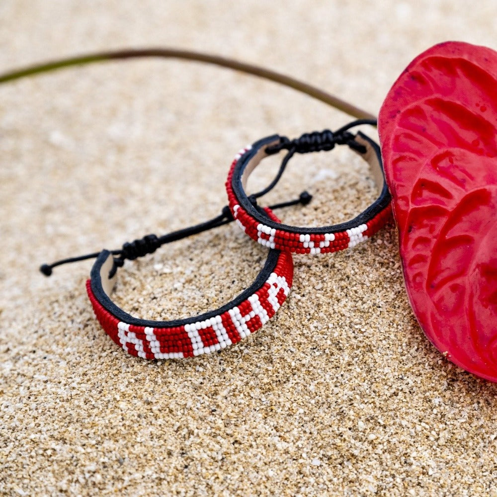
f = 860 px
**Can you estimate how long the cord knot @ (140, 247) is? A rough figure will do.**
about 14 millimeters

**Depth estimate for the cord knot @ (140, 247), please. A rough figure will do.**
about 299 millimeters

